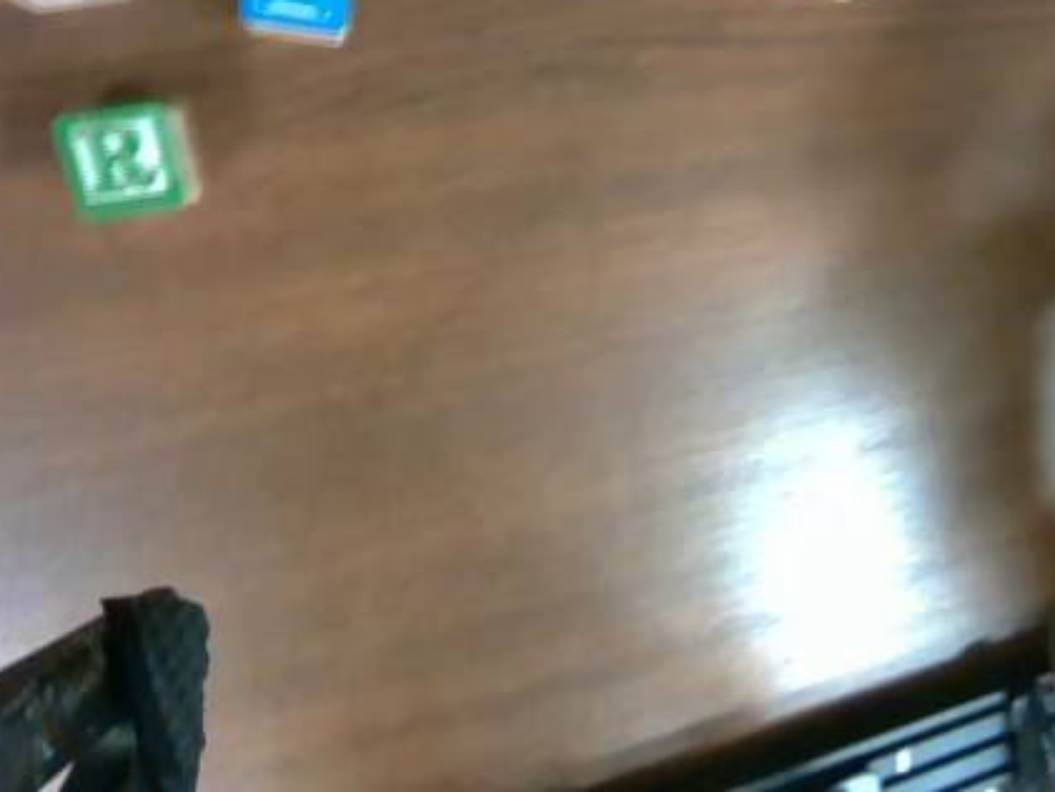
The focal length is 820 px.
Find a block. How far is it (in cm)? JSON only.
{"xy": [121, 144], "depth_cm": 24.0}
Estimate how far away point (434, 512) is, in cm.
32.4
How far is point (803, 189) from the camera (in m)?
0.338
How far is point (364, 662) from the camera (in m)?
0.330
